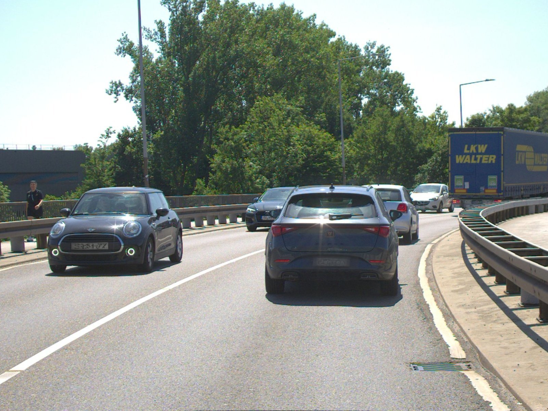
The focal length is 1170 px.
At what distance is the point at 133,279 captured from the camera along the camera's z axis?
18071mm

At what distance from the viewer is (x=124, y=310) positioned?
1380cm

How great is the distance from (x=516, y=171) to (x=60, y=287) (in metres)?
39.3

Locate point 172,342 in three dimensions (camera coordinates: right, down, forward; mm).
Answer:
(-963, 1288, 11105)

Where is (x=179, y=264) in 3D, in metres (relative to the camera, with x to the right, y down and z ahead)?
(-1.72, 1.07, 21.47)

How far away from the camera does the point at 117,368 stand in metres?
9.64

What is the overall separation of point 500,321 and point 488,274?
5.14 metres

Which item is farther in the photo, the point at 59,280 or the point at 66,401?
the point at 59,280

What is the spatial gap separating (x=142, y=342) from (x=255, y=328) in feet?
4.83

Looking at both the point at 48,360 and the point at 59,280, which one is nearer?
the point at 48,360

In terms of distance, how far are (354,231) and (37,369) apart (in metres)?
5.54

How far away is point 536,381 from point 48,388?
3559 millimetres

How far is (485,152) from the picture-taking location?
53.2 meters

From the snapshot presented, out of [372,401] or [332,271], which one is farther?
[332,271]

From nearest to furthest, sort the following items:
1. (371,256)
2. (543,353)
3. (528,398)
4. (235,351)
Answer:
(528,398) < (543,353) < (235,351) < (371,256)

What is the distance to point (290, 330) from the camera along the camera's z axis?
38.9 ft

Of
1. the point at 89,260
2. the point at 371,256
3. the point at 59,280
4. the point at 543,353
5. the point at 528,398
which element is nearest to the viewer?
the point at 528,398

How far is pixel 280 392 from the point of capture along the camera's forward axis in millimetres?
8468

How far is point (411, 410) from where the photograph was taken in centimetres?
791

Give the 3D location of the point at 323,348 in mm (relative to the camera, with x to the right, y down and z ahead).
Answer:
(450, 1300, 10746)

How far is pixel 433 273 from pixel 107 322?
7.19m

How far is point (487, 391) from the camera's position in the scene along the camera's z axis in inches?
328

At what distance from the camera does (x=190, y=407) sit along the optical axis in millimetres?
8022
